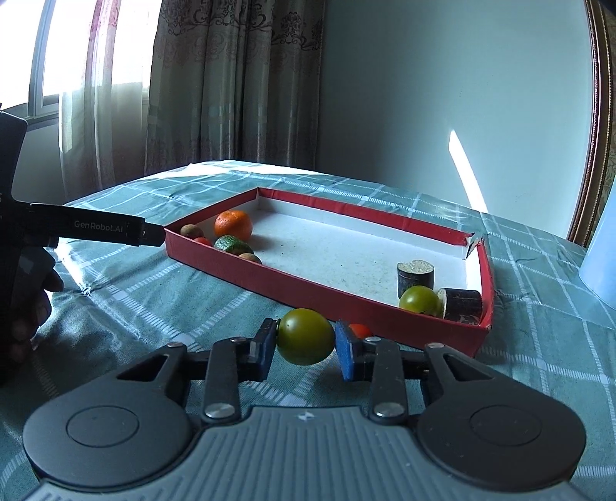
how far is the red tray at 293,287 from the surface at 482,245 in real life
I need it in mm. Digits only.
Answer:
233
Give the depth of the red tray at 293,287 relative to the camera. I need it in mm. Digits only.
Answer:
220
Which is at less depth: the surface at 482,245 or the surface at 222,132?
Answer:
surface at 482,245
